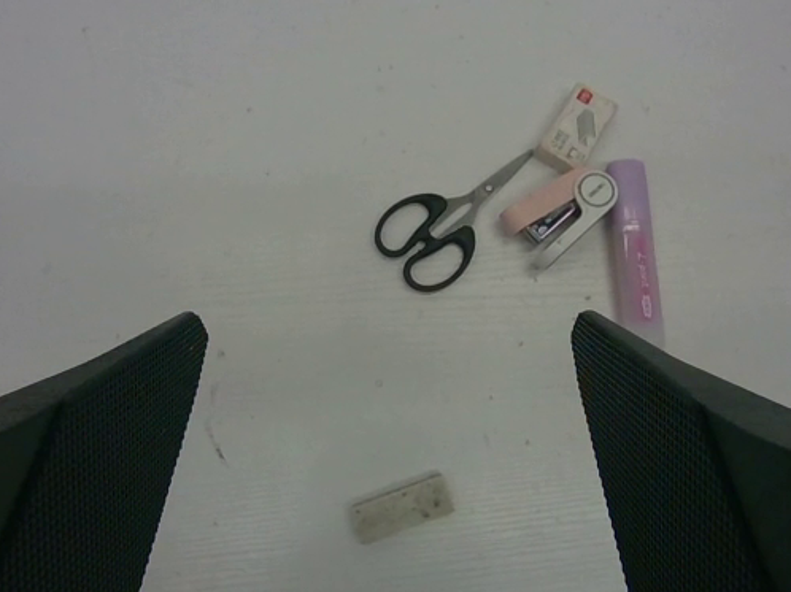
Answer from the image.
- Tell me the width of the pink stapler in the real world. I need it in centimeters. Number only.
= 3.6
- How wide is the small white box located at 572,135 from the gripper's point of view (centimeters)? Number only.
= 2.6
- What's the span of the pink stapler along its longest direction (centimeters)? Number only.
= 6.0
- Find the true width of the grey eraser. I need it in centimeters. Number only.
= 2.2
